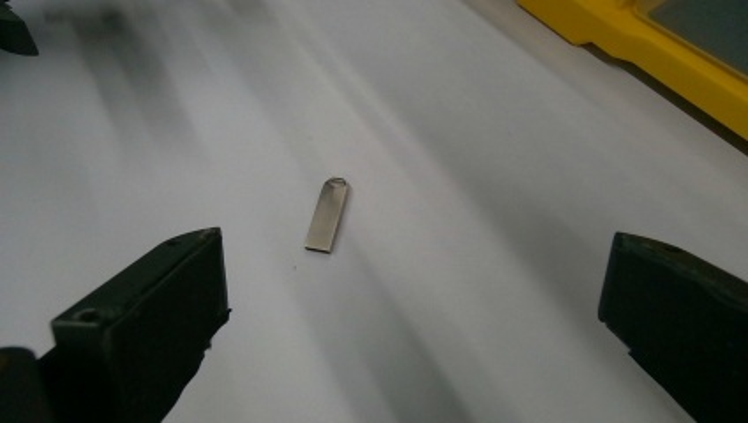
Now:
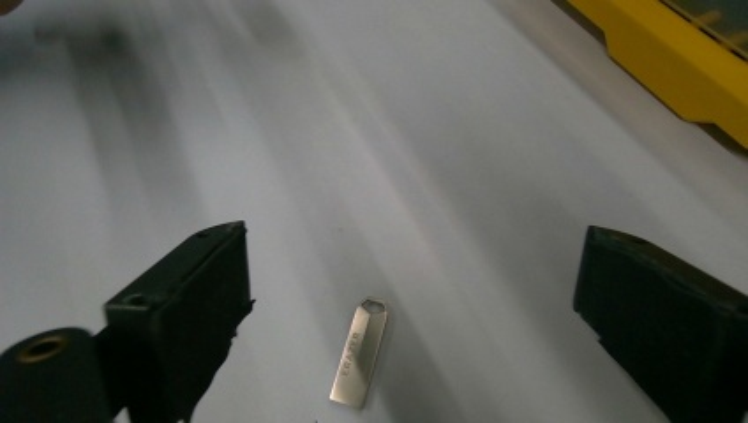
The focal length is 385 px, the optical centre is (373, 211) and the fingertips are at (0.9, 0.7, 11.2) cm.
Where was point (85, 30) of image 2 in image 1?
[87, 11]
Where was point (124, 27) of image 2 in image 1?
[121, 7]
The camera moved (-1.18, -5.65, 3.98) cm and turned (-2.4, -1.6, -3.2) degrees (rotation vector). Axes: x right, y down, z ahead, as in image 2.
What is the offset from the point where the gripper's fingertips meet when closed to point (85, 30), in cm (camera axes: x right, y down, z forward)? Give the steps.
Same point in image 1: (87, 11)
Lens distortion: small
Without the rotation = (87, 11) rotated by (2.4, 1.6, 3.2) degrees = (109, -21)
Disparity in y = -21 - 30 = -51 px
Pixels from centre = -21 - 211 = -232 px
Depth = (focal length * move down - pixels from centre * move ahead) / disparity = (385 * (-5.65) - (-232) * 3.98) / (-51) = (-2175.25 - (-923.36)) / (-51) = -1251.89 / (-51) = 24.5 cm
Right of the camera ~ -18.5 cm
Down from the camera ~ -11.6 cm
Offset = (right, down, depth) - fingertips = (-18.5, -11.6, 24.5) - (0.9, 0.7, 11.2) = (-19.4, -12.3, 13.3) cm
Between the fingers? no
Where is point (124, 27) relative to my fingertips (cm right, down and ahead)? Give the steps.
Same point in image 1: (121, 7)
Lens distortion: small
Without the rotation = (121, 7) rotated by (2.4, 1.6, 3.2) degrees = (142, -24)
Disparity in y = -24 - 27 = -51 px
Pixels from centre = -24 - 211 = -235 px
Depth = (focal length * move down - pixels from centre * move ahead) / disparity = (385 * (-5.65) - (-235) * 3.98) / (-51) = (-2175.25 - (-935.3)) / (-51) = -1239.95 / (-51) = 24.3 cm
Right of the camera ~ -15.9 cm
Down from the camera ~ -11.8 cm
Offset = (right, down, depth) - fingertips = (-15.9, -11.8, 24.3) - (0.9, 0.7, 11.2) = (-16.8, -12.5, 13.1) cm
Between the fingers? no
